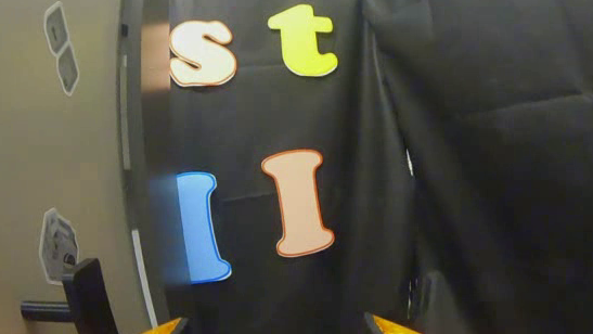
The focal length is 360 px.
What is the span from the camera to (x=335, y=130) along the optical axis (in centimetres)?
91.8

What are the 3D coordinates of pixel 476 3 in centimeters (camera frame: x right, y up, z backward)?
(38.5, 39.1, -58.6)

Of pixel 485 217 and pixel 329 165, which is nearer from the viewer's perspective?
pixel 485 217

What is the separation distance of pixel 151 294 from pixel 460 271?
73.3cm

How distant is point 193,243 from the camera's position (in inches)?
28.57

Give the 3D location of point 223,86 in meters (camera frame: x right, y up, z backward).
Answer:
(-0.177, 0.228, -0.824)

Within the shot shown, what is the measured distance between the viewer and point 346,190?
91.7 centimetres

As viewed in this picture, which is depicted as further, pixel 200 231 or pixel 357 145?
pixel 357 145

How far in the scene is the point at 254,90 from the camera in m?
0.85

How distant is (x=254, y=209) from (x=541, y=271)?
0.66 metres

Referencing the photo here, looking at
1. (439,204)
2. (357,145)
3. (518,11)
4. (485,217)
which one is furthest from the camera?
(357,145)

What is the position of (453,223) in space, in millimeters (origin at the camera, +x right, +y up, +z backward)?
(380, -151, -763)

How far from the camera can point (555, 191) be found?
1.591ft

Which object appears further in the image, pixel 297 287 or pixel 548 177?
pixel 297 287

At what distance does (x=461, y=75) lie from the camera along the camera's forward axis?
2.191 ft

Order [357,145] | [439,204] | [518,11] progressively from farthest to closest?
[357,145] → [439,204] → [518,11]

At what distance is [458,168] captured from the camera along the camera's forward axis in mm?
732

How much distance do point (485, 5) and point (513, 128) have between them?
29.2cm

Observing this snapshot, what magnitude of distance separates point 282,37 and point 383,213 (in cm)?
61.3

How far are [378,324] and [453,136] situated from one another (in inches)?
27.40

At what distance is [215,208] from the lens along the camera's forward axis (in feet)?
2.57

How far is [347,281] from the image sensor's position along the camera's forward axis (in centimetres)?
90.4

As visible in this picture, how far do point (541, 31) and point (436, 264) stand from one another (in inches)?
27.09
